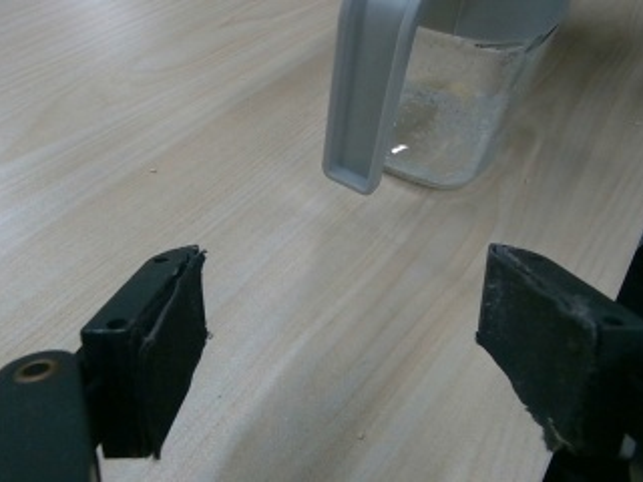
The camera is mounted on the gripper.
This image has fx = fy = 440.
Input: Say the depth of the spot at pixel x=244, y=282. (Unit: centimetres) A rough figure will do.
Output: It's roughly 16 cm from the lens.
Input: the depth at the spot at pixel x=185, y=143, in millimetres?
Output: It's 207 mm away.
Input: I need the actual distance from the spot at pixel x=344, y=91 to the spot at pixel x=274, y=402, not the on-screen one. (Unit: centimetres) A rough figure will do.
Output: Just about 10 cm.
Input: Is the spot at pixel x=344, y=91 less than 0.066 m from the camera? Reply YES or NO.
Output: NO.
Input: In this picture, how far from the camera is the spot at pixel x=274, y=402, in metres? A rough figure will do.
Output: Maybe 0.13 m.
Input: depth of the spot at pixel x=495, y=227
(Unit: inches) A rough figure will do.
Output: It's about 7 in away.
